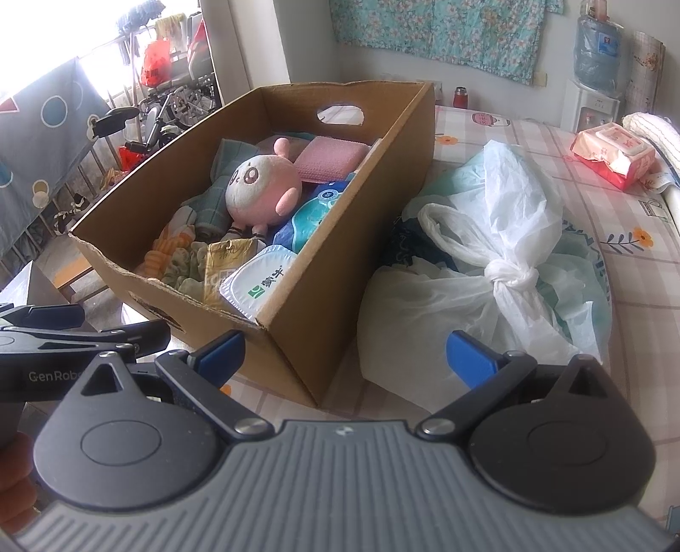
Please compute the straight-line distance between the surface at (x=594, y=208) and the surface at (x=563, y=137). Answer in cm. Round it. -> 25 cm
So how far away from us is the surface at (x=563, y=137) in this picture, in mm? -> 501 mm
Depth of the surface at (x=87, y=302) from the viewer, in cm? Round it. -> 106 cm
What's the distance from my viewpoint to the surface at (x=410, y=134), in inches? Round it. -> 12 in
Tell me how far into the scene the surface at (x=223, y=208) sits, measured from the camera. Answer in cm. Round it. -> 36 cm
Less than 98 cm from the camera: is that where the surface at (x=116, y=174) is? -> nope
